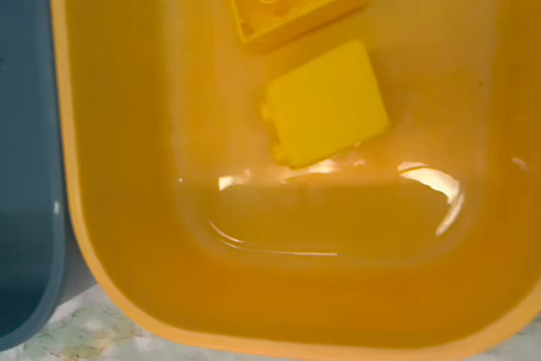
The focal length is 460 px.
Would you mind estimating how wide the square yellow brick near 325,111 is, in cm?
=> 3.9 cm
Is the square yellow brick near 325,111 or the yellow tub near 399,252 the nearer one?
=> The square yellow brick
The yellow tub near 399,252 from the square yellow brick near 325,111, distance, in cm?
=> 6.8 cm
